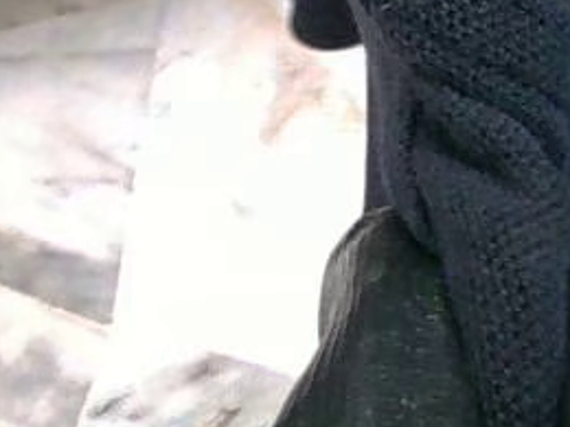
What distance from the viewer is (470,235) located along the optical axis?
6.4cm

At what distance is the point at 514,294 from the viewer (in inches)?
2.45

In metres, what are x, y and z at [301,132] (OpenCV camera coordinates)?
(0.021, -0.090, 0.993)

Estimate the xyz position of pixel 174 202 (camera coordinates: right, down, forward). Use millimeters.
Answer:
(-114, -12, 971)

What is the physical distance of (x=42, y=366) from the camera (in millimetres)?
904

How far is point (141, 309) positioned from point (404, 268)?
86.7 centimetres

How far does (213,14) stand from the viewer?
1.090 meters

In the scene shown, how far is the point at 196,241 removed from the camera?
945mm

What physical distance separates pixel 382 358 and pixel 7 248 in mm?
956

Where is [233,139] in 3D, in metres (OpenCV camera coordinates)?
(-0.054, -0.083, 1.000)

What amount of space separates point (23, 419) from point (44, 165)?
0.916ft

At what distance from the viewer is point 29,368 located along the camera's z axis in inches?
35.67

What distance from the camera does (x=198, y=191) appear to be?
97.3 centimetres

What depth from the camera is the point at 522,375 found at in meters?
0.061

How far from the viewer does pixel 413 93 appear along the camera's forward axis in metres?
0.068
